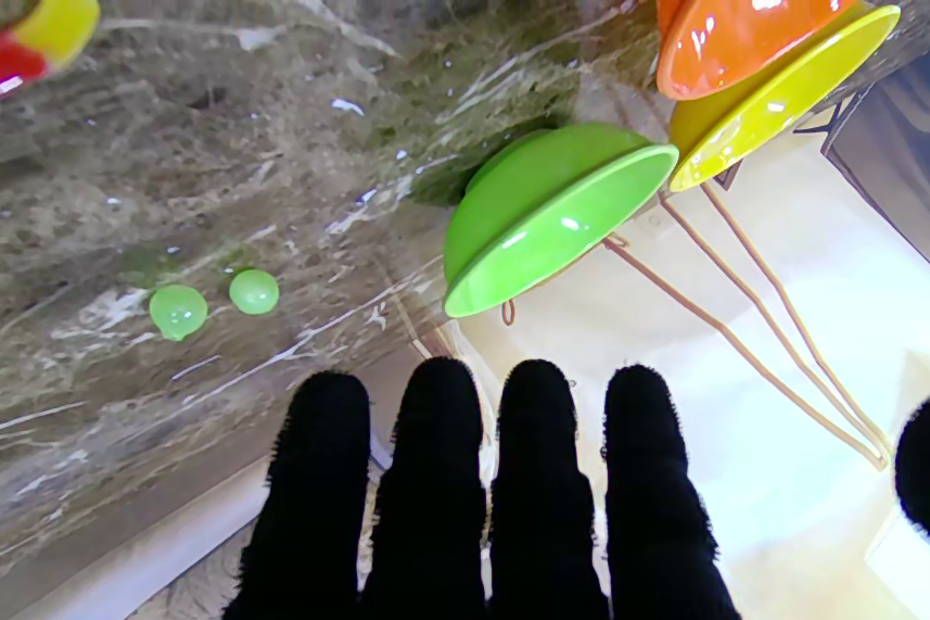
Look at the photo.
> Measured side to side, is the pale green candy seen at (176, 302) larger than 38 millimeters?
No.
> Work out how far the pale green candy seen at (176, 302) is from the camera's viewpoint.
0.226 meters.
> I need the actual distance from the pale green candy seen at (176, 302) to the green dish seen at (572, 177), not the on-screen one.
0.169 meters.
